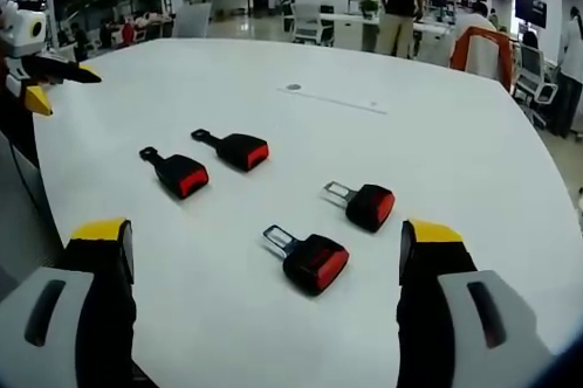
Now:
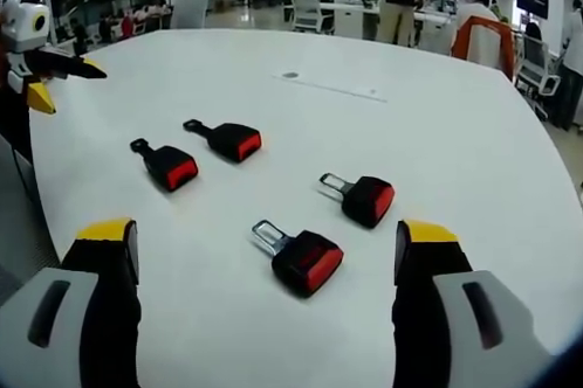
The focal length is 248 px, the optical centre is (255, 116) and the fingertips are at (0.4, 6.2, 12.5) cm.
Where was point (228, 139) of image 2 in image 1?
[237, 149]
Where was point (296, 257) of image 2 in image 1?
[306, 258]
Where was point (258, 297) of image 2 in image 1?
[267, 297]
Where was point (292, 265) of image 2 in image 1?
[302, 266]
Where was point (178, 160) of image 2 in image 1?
[190, 169]
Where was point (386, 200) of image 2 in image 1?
[387, 206]
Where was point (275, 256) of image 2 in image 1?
[286, 258]
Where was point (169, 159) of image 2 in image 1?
[180, 168]
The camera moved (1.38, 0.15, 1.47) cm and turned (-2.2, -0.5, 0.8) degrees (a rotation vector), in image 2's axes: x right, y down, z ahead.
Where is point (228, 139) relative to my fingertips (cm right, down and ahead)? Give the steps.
In image 1: (237, 149)
Lens distortion: too large to triangulate
Depth: about 34.1 cm
Right of the camera = (x - centre x) * depth / focal length = (228 - 255) * 34.1 / 248 = -3.7 cm
Down from the camera = (y - centre y) * depth / focal length = (139 - 116) * 34.1 / 248 = 3.2 cm
Offset = (right, down, depth) - fingertips = (-3.7, 3.2, 34.1) - (0.4, 6.2, 12.5) = (-4.1, -3.0, 21.6) cm
Between the fingers? no
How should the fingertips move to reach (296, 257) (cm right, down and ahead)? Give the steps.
In image 1: (306, 258)
Lens distortion: too large to triangulate
Depth: about 17.5 cm
Right of the camera: about 3.3 cm
Down from the camera: about 11.4 cm
Offset = (right, down, depth) - fingertips = (3.3, 11.4, 17.5) - (0.4, 6.2, 12.5) = (2.9, 5.2, 5.0) cm
Between the fingers? no
